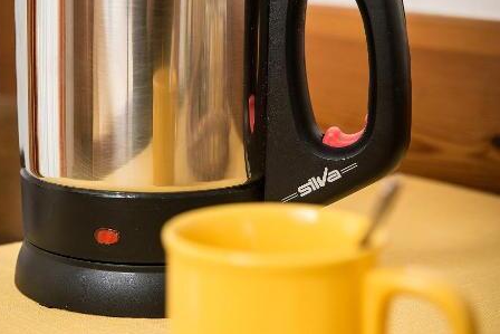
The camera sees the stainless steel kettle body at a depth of 78 centimeters.
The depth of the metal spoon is 59 centimeters.
